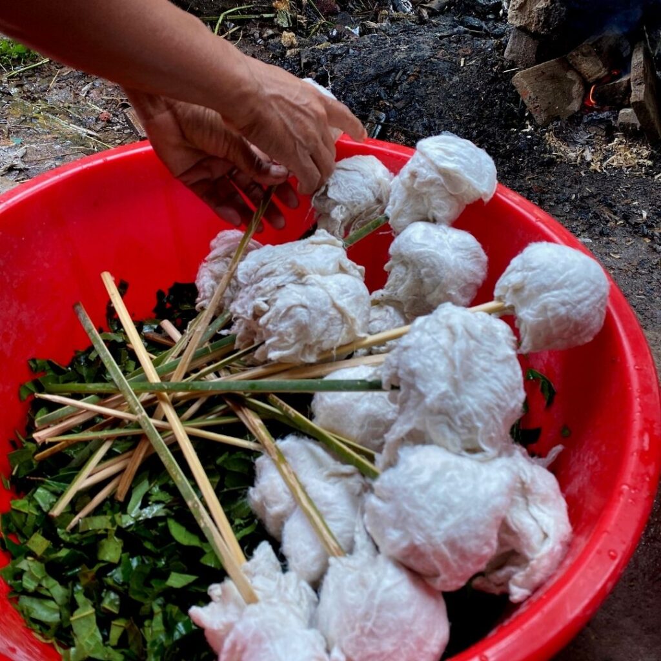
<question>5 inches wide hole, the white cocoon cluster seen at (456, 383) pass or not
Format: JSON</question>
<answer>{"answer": true}</answer>
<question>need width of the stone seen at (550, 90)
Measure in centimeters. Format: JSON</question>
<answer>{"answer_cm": 9.6}</answer>
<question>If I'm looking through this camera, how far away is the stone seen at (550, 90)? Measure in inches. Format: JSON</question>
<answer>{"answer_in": 49.0}</answer>
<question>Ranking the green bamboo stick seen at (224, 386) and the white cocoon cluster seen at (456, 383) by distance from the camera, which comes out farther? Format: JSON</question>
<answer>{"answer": "green bamboo stick"}</answer>
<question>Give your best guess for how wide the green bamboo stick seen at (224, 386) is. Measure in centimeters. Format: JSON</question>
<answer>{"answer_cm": 0.8}</answer>
